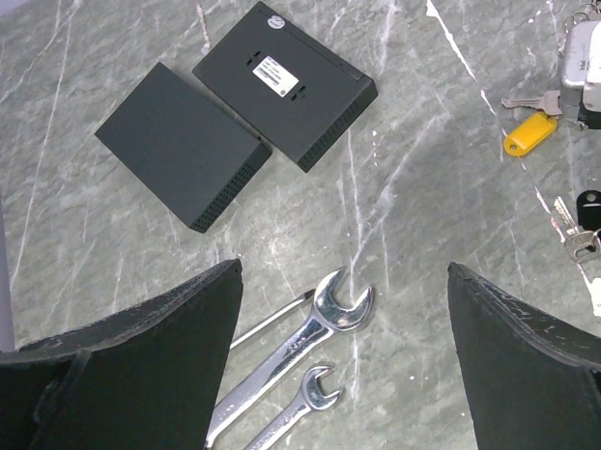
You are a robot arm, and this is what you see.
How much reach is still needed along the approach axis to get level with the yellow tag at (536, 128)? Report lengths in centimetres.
Approx. 19.5 cm.
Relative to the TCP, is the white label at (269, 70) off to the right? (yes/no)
No.
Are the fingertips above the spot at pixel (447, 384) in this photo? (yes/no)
Yes.
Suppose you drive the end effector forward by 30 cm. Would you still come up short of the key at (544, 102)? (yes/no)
No.
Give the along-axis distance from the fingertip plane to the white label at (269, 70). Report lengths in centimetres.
About 27.4 cm along the axis.
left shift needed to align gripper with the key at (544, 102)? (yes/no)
No.
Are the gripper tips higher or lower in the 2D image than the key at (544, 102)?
The gripper tips are lower in the 2D image.
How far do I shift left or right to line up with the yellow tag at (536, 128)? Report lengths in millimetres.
Close to 149 mm to the right.
